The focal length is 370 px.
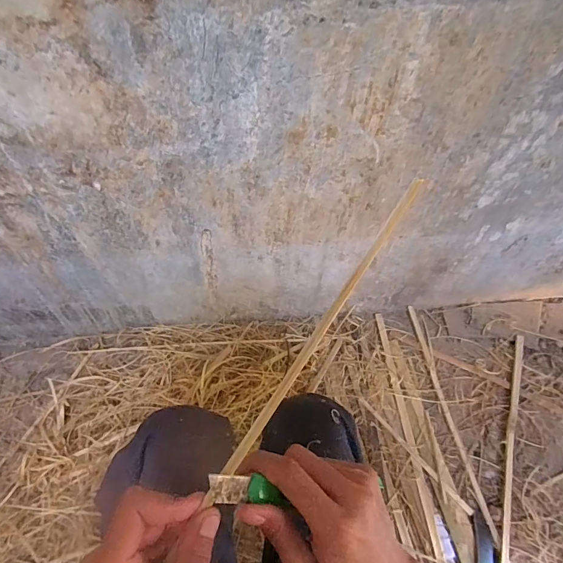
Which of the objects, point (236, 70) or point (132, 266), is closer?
point (236, 70)

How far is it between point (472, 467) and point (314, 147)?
0.816 m

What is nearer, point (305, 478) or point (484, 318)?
point (305, 478)

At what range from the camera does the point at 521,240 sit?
982 mm

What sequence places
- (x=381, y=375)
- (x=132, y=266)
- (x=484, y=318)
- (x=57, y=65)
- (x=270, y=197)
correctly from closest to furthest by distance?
1. (x=57, y=65)
2. (x=270, y=197)
3. (x=132, y=266)
4. (x=381, y=375)
5. (x=484, y=318)

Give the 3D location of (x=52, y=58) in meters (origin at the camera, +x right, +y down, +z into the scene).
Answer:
(-0.330, -0.320, 0.539)

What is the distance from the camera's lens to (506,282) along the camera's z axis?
112.7cm

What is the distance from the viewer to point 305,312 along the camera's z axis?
3.658ft

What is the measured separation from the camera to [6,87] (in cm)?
56.1

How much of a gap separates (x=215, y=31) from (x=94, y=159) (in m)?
0.305

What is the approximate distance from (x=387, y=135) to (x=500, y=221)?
16.36 inches

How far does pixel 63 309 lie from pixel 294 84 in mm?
797

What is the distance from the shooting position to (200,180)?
28.62 inches

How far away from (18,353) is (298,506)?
1.113 metres

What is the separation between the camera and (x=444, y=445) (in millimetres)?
916

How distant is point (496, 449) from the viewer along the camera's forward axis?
0.910m

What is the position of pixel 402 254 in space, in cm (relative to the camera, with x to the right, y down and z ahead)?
(30.7, -6.6, 96.7)

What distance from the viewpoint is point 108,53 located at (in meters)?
0.545

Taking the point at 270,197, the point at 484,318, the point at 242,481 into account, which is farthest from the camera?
the point at 484,318

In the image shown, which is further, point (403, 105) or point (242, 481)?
point (403, 105)

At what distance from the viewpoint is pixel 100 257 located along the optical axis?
84.9 centimetres

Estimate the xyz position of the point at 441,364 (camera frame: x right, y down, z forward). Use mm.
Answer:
(450, 237, 1060)

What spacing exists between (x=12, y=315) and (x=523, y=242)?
1362mm
